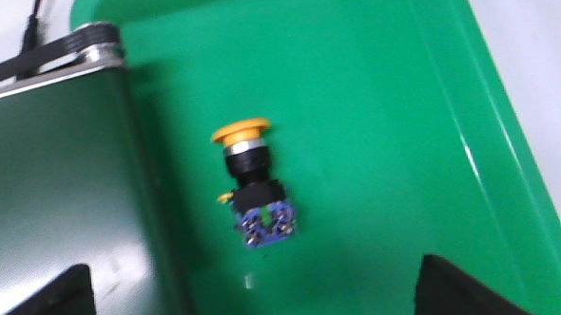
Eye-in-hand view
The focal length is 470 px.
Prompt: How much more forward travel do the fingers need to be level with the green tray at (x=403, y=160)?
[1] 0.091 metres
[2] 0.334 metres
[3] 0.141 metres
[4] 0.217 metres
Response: 4

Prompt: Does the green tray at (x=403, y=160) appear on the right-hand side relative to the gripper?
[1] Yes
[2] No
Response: 1

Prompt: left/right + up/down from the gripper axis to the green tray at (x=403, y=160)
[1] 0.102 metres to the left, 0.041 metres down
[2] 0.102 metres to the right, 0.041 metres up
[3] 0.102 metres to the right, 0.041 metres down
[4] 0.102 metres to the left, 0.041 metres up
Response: 3

